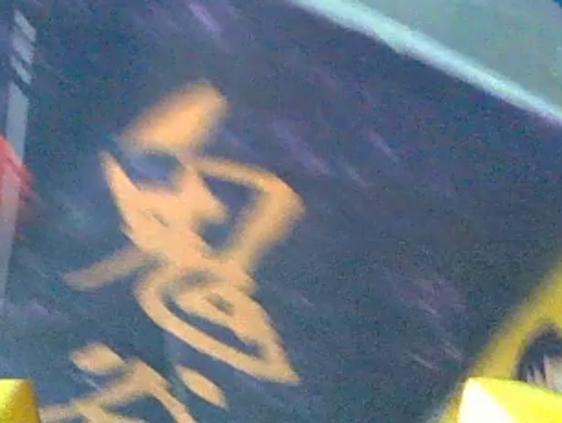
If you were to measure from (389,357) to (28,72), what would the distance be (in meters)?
0.062

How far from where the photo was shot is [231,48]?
7.9cm

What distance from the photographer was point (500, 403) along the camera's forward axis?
84 millimetres

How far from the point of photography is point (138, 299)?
0.108m

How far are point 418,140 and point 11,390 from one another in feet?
0.182

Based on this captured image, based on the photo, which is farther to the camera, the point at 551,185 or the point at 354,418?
the point at 354,418

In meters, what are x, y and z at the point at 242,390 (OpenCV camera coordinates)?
(-0.006, 0.028, 0.114)

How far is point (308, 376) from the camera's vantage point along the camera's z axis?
0.108 meters

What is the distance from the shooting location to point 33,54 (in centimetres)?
8.6

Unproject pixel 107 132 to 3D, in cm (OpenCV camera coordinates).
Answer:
(-2.2, -1.0, 9.1)

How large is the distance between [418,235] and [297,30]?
0.029 metres

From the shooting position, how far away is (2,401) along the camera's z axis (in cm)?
8.2

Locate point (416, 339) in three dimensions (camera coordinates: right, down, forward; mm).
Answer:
(18, 17, 99)

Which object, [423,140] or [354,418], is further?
[354,418]

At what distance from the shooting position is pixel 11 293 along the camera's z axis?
11.4 centimetres

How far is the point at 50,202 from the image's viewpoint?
0.101 meters

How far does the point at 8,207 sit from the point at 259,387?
0.047 metres

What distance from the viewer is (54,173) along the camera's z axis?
0.097m

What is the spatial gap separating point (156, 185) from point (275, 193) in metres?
0.016
